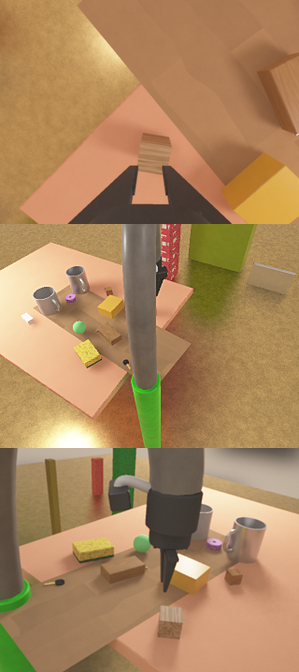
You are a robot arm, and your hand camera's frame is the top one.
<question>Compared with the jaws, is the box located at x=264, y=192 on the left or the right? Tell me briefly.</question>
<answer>The box located at x=264, y=192 lies to the gripper's right.</answer>
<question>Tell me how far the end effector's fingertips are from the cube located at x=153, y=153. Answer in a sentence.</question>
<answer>Right now, the cube located at x=153, y=153 is 6.2 cm from the gripper tips.</answer>
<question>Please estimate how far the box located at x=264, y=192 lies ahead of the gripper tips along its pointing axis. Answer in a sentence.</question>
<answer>Looking down the gripper's axis, the fingertips are behind the box located at x=264, y=192 by 5.5 cm.</answer>
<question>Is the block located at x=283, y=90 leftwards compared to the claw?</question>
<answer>No</answer>
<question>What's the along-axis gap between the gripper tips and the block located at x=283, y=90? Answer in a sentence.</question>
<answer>Depth-wise, along the approach, the block located at x=283, y=90 lies in front of the fingers by 6.9 cm.</answer>
